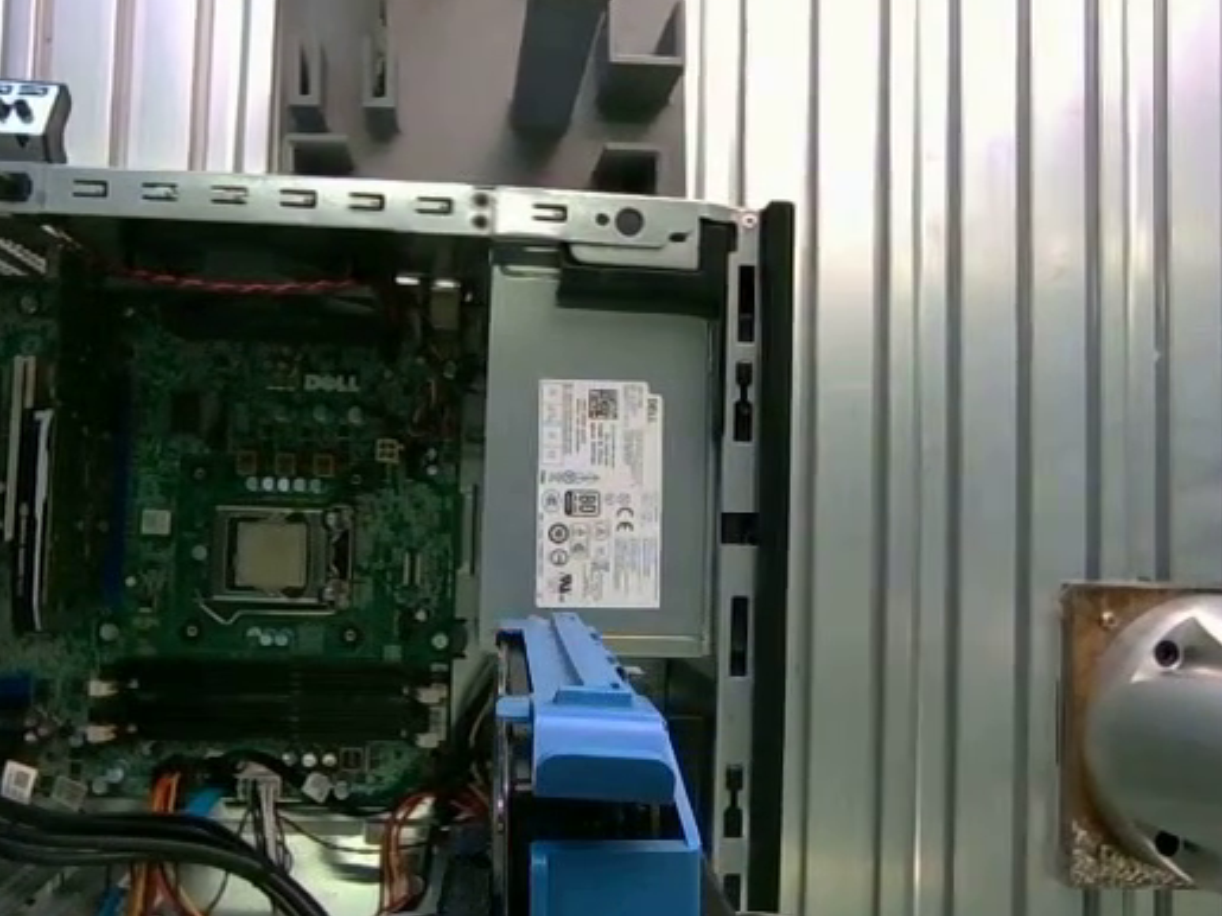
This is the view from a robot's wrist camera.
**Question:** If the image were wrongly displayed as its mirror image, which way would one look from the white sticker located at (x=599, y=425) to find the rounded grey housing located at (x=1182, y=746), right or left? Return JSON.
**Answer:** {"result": "left"}

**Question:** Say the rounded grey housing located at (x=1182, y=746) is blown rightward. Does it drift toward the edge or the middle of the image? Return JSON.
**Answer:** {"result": "the edge"}

